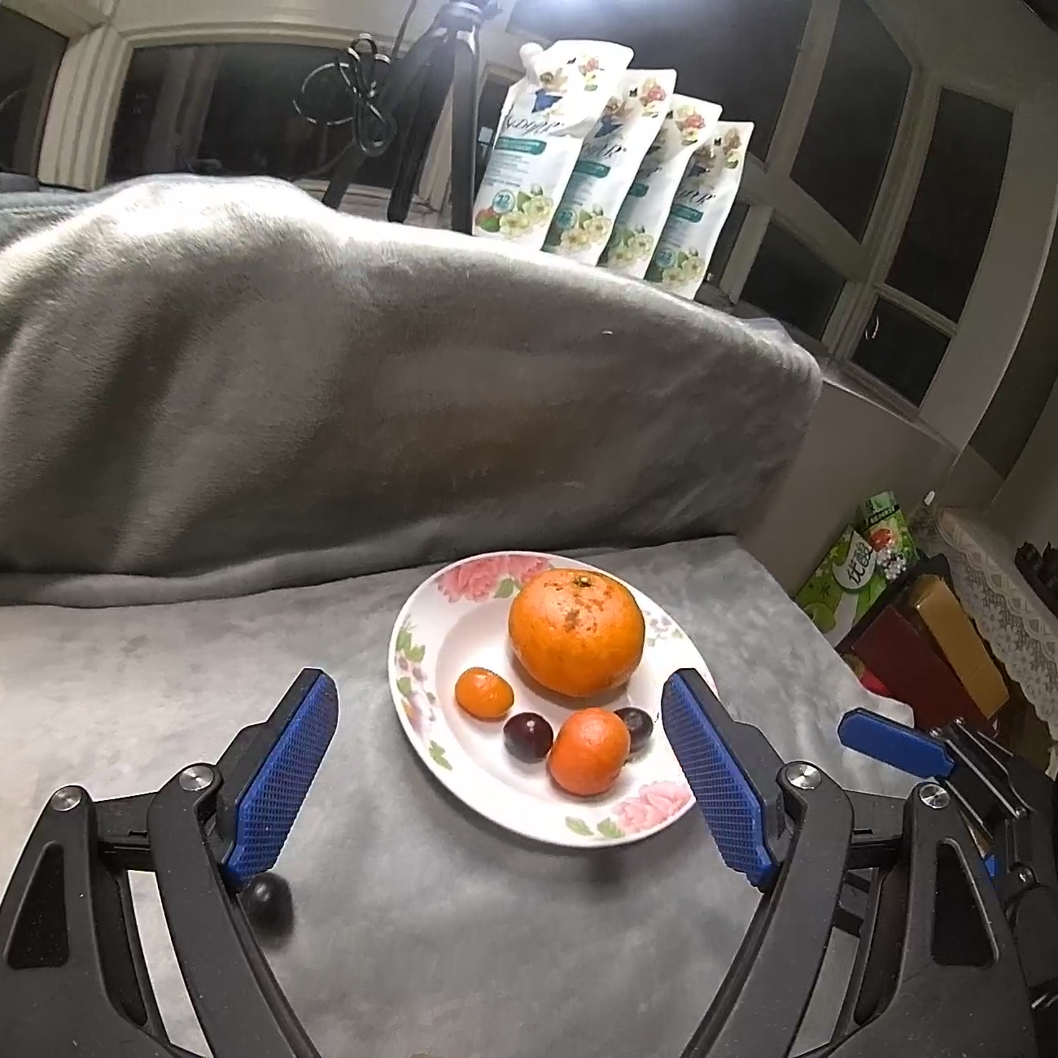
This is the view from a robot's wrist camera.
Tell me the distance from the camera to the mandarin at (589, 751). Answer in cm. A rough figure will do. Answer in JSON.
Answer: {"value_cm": 20}
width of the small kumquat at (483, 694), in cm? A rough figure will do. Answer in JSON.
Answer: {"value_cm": 3}
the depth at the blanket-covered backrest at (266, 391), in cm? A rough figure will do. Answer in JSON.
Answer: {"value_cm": 20}
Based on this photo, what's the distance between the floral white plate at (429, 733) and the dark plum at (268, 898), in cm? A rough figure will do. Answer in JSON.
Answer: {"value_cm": 10}
